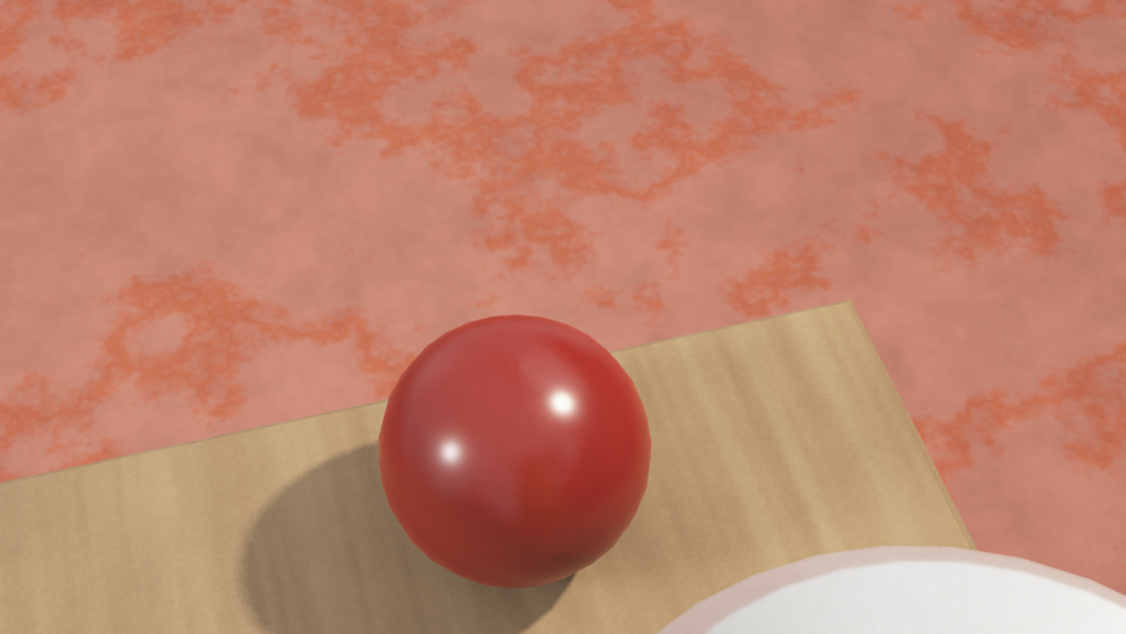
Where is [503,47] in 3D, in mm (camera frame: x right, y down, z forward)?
(-54, -241, 1527)

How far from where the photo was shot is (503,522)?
249 mm

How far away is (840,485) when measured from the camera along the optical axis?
29.0cm

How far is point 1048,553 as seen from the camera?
119.1cm

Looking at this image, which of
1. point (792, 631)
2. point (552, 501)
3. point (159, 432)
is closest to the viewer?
point (792, 631)

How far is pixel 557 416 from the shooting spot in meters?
0.249

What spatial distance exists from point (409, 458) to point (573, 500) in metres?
0.025

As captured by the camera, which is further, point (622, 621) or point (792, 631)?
point (622, 621)

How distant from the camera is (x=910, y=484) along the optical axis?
0.952ft

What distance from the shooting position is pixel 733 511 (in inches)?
11.28

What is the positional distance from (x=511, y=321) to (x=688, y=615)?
12.6cm

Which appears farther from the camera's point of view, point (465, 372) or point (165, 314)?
point (165, 314)

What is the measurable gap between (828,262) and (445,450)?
44.91 inches

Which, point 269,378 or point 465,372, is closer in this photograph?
point 465,372

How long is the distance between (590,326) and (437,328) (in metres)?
0.118

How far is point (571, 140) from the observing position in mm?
1452

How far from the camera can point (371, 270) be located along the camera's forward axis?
1356 millimetres

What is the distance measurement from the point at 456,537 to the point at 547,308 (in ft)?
3.545

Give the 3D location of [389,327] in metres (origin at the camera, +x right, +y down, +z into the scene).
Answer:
(-0.134, 0.008, 1.319)

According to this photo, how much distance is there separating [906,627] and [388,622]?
15.1cm

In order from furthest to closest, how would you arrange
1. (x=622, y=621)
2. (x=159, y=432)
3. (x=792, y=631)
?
(x=159, y=432), (x=622, y=621), (x=792, y=631)

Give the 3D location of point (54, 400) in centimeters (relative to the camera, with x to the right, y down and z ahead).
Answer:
(-38.0, 6.2, 127.2)

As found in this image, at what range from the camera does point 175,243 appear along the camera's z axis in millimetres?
1374
